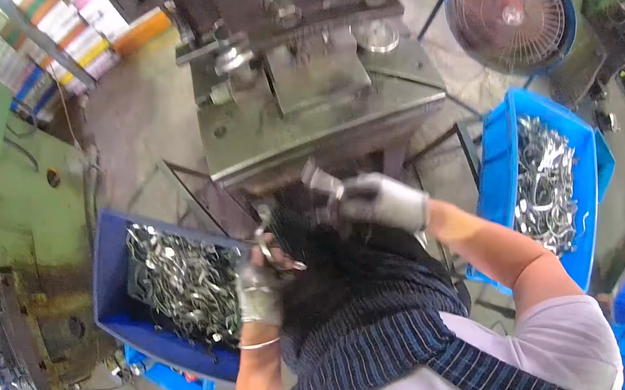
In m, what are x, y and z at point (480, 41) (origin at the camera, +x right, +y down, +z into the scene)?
(0.558, -0.520, 0.677)

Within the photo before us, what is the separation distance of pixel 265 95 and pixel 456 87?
1.146 m

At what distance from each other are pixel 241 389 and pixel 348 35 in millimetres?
556

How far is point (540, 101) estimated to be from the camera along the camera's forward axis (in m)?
0.484

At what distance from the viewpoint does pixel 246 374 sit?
319 millimetres

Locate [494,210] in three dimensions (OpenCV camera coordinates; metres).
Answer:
(0.415, 0.039, 0.521)

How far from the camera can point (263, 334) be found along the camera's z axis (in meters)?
0.322

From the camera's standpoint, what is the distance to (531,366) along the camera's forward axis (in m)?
0.120

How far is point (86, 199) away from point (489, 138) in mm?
1849

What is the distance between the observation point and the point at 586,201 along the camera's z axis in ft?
1.388

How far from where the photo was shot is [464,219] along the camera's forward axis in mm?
306

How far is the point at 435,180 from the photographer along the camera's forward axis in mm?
1168

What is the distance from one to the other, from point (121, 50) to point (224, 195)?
1172 mm

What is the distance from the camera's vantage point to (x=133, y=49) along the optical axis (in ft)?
4.043

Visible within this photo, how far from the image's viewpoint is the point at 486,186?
57.7cm

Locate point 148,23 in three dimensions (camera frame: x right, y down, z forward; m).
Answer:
(-1.109, -1.092, 1.272)

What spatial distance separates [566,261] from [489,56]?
71.2 cm
